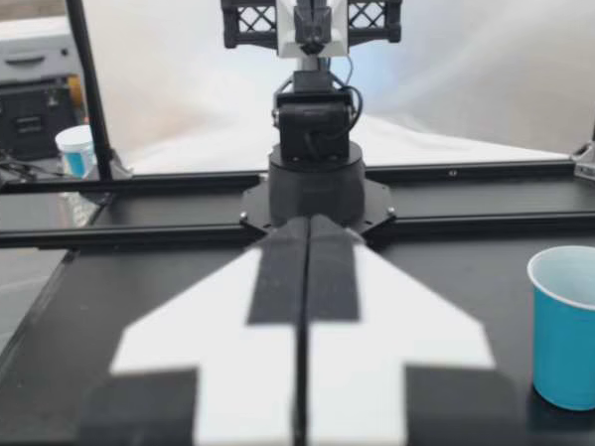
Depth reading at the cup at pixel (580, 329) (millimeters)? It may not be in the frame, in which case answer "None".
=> 495 mm, roughly.
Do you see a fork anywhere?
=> Nope.
